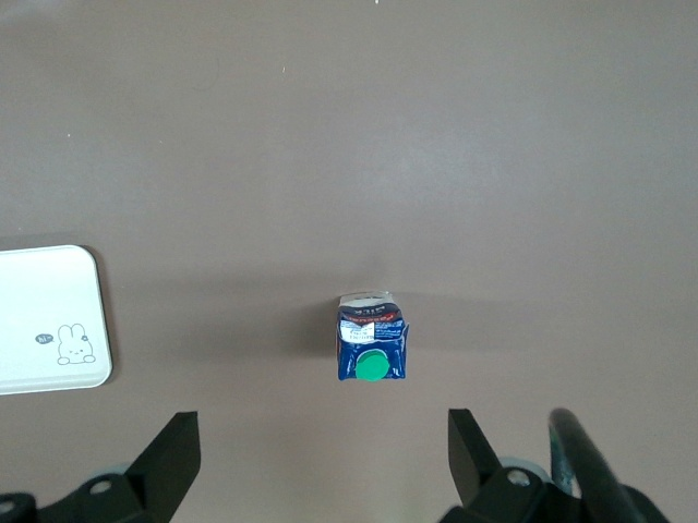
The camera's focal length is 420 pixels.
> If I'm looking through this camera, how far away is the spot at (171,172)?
60.8 cm.
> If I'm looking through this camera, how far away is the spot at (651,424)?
63.8 cm.
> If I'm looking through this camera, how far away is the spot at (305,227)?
61.3 cm.
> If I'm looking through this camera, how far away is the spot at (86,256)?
62.1 cm.
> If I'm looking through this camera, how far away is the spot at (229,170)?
60.6 cm.
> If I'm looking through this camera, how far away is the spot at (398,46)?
57.6 cm.
